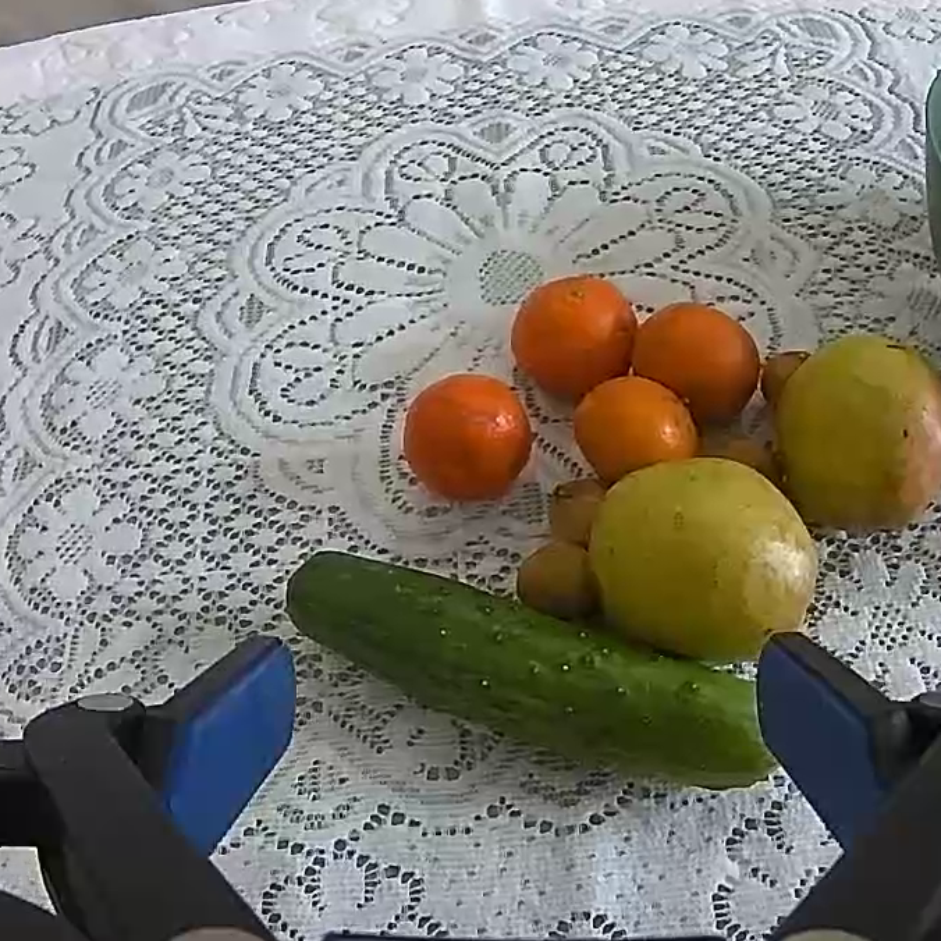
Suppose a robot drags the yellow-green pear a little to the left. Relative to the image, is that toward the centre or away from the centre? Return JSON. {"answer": "toward the centre"}
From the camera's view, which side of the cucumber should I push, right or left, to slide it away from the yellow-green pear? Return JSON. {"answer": "right"}
